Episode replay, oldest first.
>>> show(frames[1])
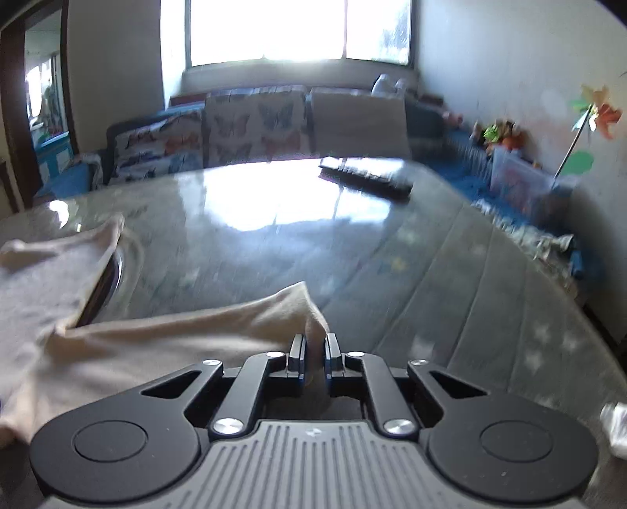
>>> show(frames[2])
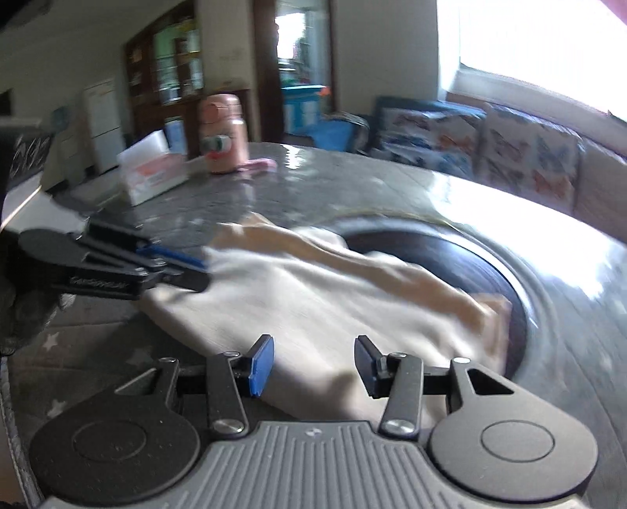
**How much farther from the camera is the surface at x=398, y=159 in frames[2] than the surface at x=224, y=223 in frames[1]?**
44.5 in

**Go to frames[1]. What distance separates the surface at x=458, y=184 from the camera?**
52.9 in

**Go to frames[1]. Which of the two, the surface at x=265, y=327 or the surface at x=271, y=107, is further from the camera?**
the surface at x=271, y=107

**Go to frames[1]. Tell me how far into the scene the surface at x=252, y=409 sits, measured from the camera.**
2.5 in

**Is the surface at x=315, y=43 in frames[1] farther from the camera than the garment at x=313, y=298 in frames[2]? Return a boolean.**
true

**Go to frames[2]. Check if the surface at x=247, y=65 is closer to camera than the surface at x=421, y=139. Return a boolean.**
false

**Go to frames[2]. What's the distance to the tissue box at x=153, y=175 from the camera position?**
17.6 in

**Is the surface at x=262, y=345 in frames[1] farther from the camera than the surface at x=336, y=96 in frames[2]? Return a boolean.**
false

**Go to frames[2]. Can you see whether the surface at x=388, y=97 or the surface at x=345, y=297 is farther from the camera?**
the surface at x=388, y=97

